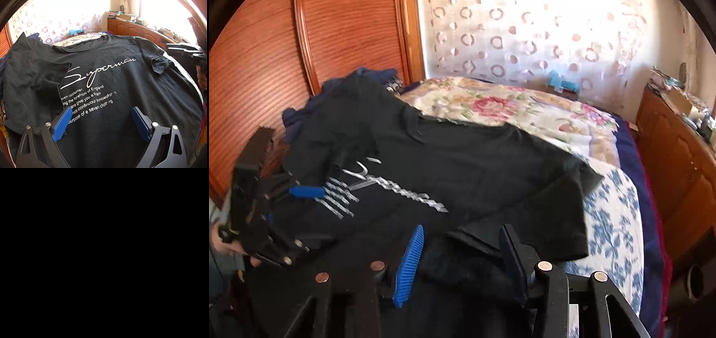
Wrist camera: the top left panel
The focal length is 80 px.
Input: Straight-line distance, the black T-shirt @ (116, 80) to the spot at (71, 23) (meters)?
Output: Roughly 1.858 m
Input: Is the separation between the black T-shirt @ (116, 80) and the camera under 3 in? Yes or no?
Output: No
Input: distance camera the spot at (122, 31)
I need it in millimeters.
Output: Roughly 1350 mm
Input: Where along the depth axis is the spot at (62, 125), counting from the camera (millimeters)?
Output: Roughly 76 mm
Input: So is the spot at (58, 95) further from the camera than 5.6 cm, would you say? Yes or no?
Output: Yes
